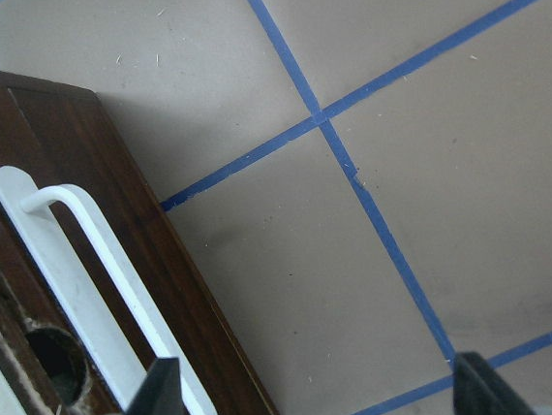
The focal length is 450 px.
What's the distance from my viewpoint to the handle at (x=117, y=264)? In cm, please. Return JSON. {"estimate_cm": 23.5}
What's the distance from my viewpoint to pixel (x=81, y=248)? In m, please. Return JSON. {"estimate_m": 0.270}
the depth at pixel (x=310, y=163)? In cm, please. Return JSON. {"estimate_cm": 36.9}
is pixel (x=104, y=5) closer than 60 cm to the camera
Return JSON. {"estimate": true}
